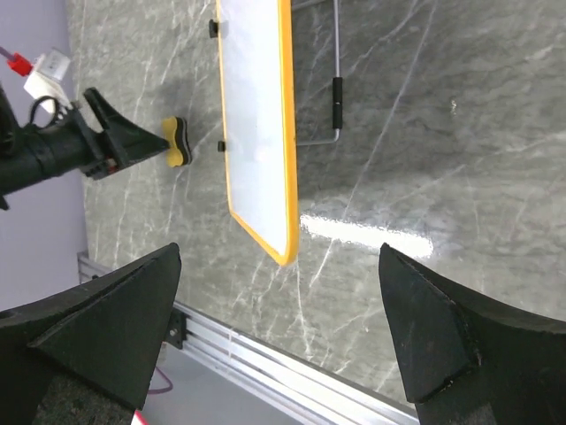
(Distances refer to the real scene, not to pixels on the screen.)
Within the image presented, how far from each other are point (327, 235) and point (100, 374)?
0.33 meters

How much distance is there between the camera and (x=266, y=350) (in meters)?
0.49

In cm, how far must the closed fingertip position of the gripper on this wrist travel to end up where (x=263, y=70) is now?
12.7

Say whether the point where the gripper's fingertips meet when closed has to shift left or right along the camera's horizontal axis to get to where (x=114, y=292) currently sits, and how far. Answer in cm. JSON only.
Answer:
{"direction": "left", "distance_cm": 4.3}

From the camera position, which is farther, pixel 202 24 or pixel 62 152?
pixel 202 24

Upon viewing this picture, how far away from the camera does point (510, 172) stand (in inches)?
11.45

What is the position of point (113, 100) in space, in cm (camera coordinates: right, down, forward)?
(-32.5, -20.3, 63.6)

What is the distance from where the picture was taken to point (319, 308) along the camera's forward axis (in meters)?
0.43

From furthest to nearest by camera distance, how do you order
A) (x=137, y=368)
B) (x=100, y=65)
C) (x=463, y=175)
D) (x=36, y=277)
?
(x=36, y=277) > (x=100, y=65) > (x=463, y=175) > (x=137, y=368)

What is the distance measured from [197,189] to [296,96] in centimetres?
22.1

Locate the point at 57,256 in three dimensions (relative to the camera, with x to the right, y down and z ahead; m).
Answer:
(-0.533, 0.104, 0.787)

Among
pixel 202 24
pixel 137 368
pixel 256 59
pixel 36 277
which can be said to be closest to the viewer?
pixel 137 368

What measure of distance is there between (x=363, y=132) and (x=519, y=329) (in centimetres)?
32.2

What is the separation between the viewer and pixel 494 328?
0.07 meters

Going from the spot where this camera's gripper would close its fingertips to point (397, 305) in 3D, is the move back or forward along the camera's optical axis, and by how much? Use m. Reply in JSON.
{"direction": "back", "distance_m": 0.028}

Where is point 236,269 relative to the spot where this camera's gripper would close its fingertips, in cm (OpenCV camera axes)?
(-7.2, 6.7, 35.8)

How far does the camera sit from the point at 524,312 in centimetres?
8.0

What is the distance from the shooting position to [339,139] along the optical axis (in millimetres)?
380

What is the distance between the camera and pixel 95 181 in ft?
2.38

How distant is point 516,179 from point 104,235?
29.15 inches

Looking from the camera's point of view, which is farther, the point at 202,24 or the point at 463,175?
the point at 202,24

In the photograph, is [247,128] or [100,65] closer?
[247,128]

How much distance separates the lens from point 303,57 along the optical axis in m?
0.39

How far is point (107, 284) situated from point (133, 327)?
0.02m

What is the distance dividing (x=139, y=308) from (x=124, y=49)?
62.1 cm

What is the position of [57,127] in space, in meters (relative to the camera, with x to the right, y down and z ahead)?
(-0.278, -0.099, 0.412)

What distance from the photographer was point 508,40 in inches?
10.97
